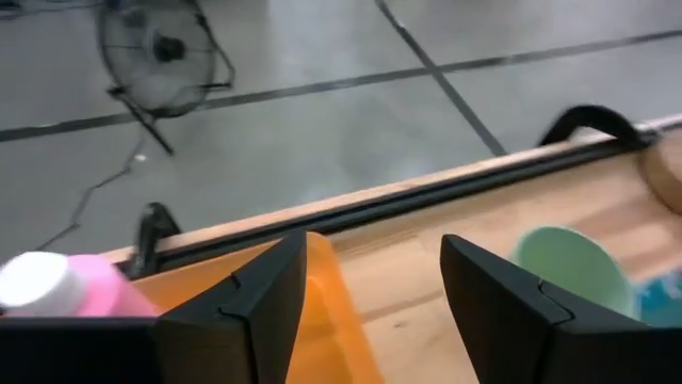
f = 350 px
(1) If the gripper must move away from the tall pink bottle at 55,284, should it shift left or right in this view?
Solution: Right
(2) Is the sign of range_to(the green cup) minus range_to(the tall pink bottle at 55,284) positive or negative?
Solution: Positive
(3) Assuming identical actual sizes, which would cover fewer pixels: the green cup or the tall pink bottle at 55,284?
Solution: The green cup
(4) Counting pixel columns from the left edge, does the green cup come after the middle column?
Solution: Yes
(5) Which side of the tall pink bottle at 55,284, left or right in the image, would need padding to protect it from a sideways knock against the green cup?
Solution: Right
